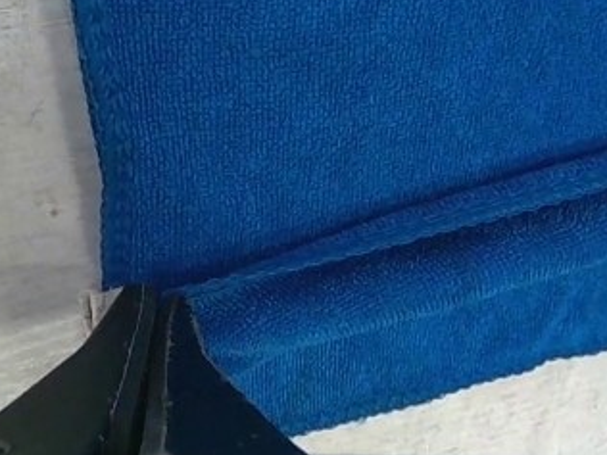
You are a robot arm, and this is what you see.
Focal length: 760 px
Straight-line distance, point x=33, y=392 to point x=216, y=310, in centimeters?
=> Looks like 7.4 centimeters.
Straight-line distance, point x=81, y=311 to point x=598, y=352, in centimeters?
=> Looks like 15.4 centimeters.
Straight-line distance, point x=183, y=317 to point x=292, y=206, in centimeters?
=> Looks like 4.4 centimeters.
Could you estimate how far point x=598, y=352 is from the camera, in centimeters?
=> 23.3 centimeters.
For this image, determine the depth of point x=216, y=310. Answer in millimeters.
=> 161 millimeters, roughly.
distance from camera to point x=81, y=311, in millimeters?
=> Maybe 154 millimeters.
